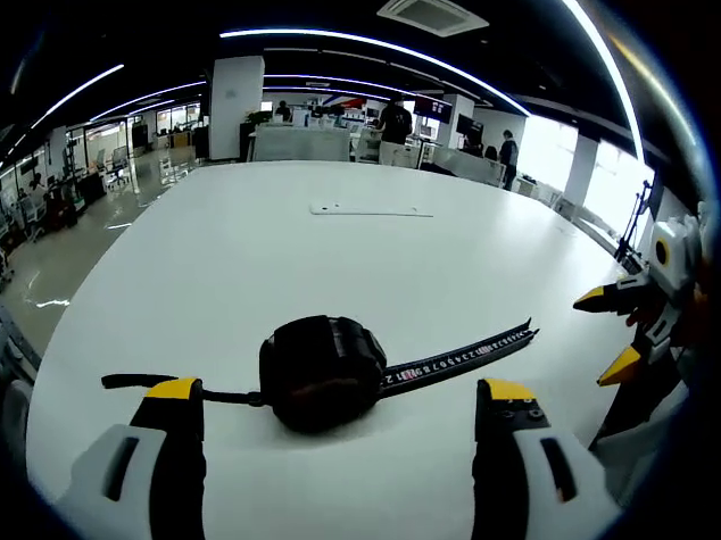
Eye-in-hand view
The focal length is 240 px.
Estimate how far from the lens point column 508, row 154 is. (in metres)
2.98 meters
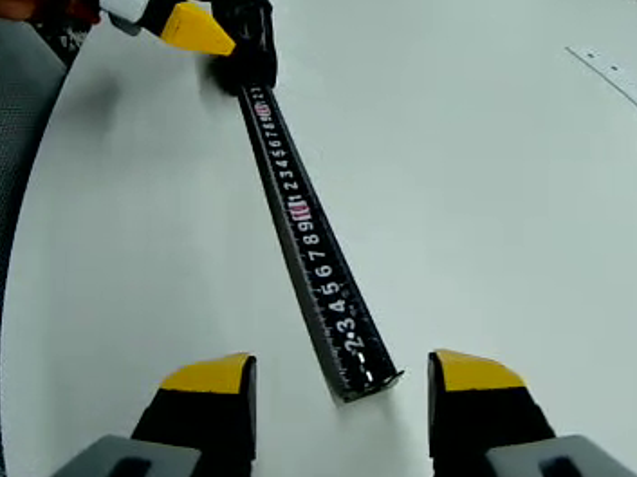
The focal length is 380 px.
Estimate how far from the lens point column 206, row 118 is. (in metres)
0.27 meters
